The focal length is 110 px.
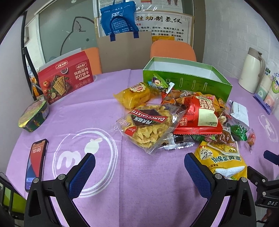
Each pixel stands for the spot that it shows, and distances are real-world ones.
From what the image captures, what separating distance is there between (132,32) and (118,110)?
0.693 meters

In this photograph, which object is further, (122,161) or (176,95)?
(176,95)

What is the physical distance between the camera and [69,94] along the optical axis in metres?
0.342

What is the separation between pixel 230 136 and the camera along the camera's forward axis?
141 millimetres

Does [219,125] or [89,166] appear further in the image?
[219,125]

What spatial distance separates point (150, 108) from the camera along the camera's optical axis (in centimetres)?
19.9

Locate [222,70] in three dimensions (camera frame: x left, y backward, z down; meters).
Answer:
(-0.683, -0.618, -0.423)

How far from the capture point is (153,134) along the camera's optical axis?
165 mm

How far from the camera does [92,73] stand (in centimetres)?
75.1

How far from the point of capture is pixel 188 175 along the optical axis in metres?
0.144

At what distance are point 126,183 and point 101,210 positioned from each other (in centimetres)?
6.2

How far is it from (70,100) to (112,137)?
23.7 centimetres

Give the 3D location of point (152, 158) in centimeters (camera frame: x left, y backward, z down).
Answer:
(-2.1, -17.1, 6.2)

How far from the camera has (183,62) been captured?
0.356 m

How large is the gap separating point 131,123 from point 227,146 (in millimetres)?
172

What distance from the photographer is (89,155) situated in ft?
0.311

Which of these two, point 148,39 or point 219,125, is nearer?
point 219,125

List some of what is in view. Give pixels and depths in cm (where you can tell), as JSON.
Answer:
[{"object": "red packet", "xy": [200, 114], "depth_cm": 14.8}, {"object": "open green box", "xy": [188, 77], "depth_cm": 24.9}, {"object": "yellow egg-yolk cake bag", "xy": [224, 162], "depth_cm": 10.9}, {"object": "worktop", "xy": [108, 97], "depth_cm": 30.1}, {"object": "phone", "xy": [35, 162]}, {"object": "foil-lidded bowl", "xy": [34, 114]}]
